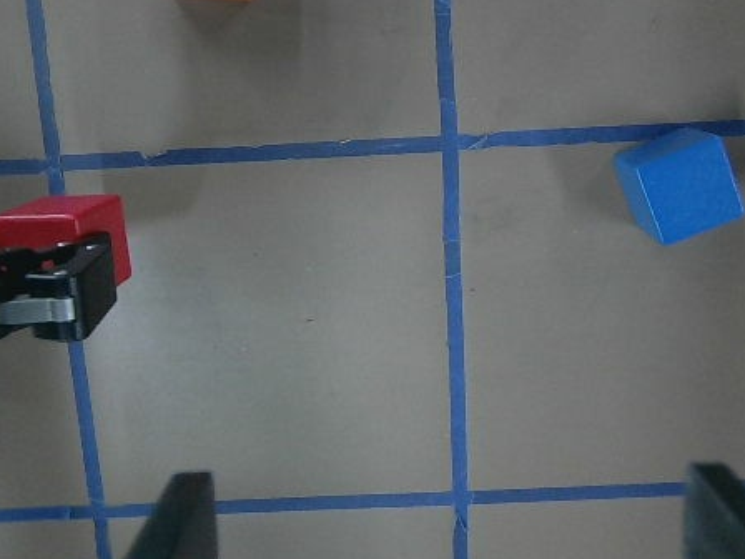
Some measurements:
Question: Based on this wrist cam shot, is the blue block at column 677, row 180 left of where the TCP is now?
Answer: Nope.

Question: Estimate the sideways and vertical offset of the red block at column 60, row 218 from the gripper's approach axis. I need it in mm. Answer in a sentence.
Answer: The alignment correction needed for the red block at column 60, row 218 in the gripper's own frame is 166 mm left and 29 mm up.

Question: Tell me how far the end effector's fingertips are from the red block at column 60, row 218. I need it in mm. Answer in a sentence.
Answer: Right now, the red block at column 60, row 218 is 268 mm from the gripper tips.

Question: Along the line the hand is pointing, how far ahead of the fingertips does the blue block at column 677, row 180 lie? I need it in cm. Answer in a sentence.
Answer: Along where the gripper points, the separation between its tips and the blue block at column 677, row 180 is 26.9 cm.

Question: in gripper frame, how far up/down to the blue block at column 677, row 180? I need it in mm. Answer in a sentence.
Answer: The up/down move of the end effector in its own frame that lines it up with the blue block at column 677, row 180 is 42 mm up.

